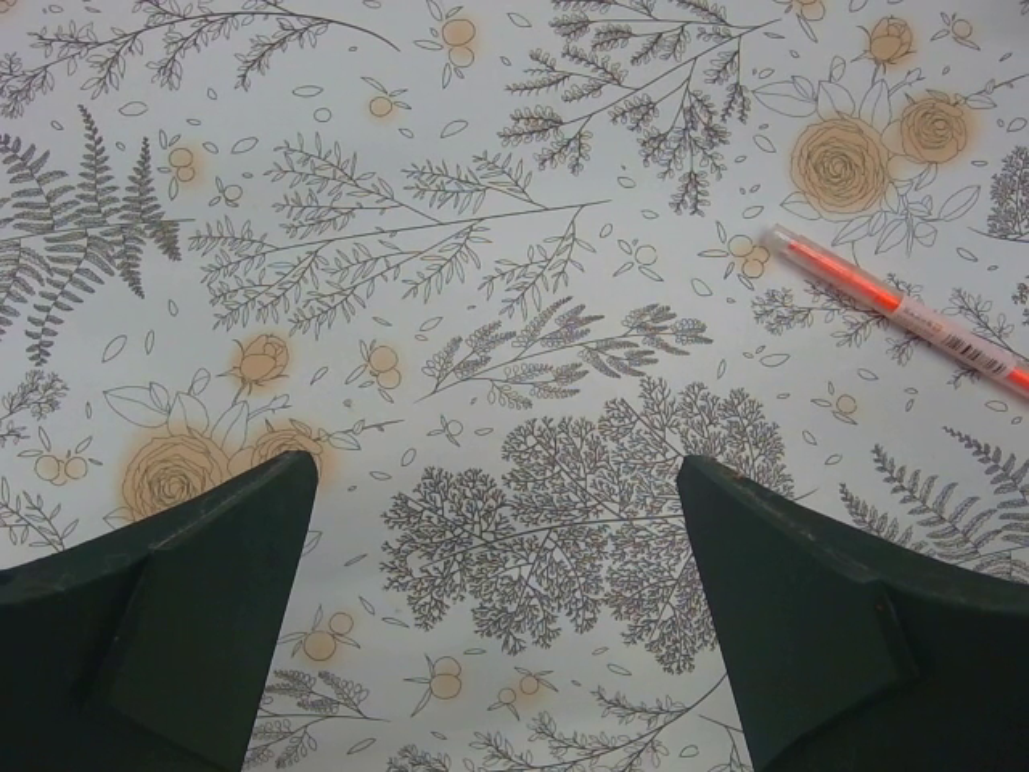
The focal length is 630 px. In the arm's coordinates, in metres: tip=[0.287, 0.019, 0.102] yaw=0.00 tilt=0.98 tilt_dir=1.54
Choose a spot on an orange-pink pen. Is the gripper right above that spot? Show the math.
Orange-pink pen: pixel (901, 311)
Going straight down, the gripper lands at: (489, 464)
Error right in the picture ≈ 0.151 m
Error up in the picture ≈ 0.057 m
Picture right, in the arm's axes = (cos(yaw), sin(yaw)) = (cos(0.00), sin(0.00)) = (1.000, 0.000)
Picture up, in the arm's axes = (-sin(yaw), cos(yaw)) = (0.000, 1.000)
Move = error right × picture right + error up × picture up = 0.151 × (1.000, 0.000) + 0.057 × (0.000, 1.000) = (0.151, 0.057) m
New position = tip + move = (0.287, 0.019) + (0.151, 0.057) = (0.438, 0.076) m
Distance to move = √(0.151² + 0.057²) = 0.161 m
Lined up (within 0.02 m)? 0.161 ≥ 0.02, so no
